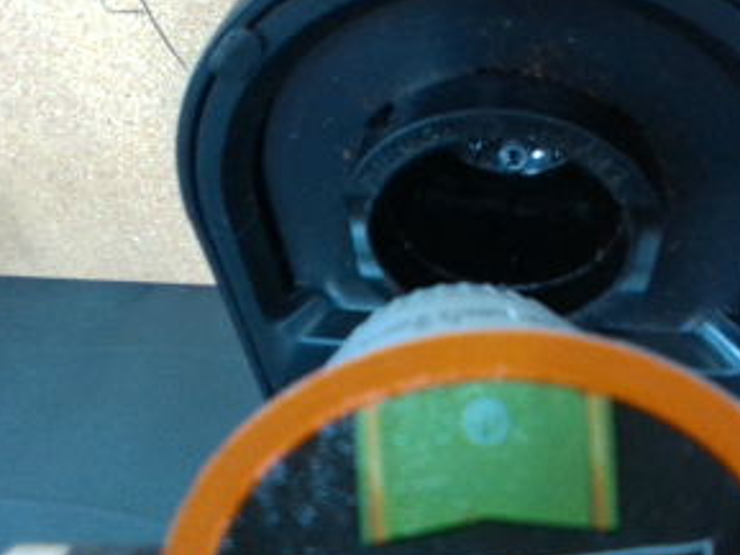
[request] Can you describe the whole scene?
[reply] A close-up, slightly blurry view shows a black plastic machine with a round, dark opening and some brownish specks around it. In front of it is a pod with a pale ridged body and a dark lid that has an orange rim and a green banner. A speckled tan surface and a dark surface are visible on the left.
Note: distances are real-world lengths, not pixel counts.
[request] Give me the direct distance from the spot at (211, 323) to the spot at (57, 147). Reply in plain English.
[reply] approx 0.162 m
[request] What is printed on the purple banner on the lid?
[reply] The banner is green, with a small pale circle on it.
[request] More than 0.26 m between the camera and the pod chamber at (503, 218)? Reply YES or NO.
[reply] NO.
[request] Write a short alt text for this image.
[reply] A pod with an orange-rimmed lid is held near the round opening of a black machine.
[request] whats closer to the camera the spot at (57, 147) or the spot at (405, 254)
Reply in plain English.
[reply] The spot at (405, 254) is the nearer one.
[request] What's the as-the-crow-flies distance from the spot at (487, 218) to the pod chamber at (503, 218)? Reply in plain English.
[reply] Roughly 0.004 m.
